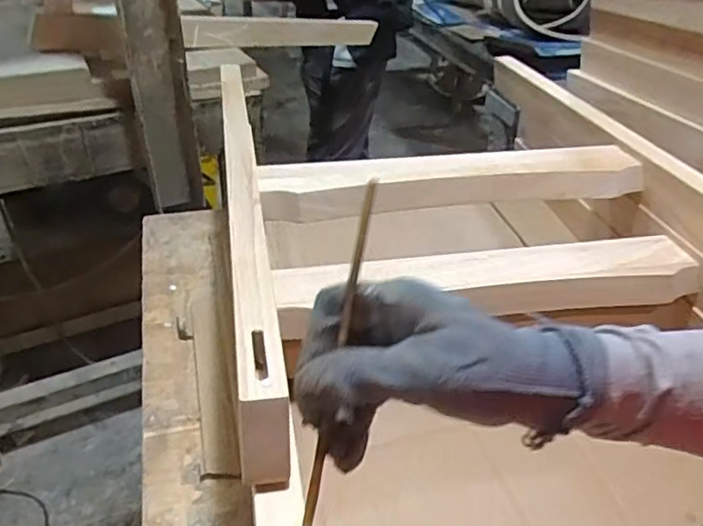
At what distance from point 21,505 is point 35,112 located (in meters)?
0.906

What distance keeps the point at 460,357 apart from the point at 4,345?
1.581 meters

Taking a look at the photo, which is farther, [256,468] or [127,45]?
[127,45]

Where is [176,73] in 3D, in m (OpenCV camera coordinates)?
(-0.330, -0.358, 1.114)

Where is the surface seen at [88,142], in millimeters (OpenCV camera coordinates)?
(-504, -231, 1132)

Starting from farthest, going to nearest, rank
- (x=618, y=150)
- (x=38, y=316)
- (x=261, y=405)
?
(x=38, y=316), (x=618, y=150), (x=261, y=405)

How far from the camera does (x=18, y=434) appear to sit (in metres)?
1.527

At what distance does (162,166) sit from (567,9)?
1546mm

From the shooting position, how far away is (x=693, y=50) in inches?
31.61

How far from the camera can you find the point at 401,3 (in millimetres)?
1600

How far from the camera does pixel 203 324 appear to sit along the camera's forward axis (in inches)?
26.71

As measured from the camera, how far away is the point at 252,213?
0.554 meters

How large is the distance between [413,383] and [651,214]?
546 millimetres

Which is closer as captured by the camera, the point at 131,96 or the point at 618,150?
the point at 618,150

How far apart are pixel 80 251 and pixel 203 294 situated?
94.4 centimetres

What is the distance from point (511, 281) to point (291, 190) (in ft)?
0.803

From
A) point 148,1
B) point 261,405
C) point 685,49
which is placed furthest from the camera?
point 148,1

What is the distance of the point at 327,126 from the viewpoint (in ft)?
5.687

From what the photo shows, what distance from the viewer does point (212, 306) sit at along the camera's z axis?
0.714 m

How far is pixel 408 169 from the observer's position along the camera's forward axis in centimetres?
66.0

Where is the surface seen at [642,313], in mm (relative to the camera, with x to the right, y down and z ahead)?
(315, 54, 640)

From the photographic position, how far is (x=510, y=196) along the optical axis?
0.677 meters
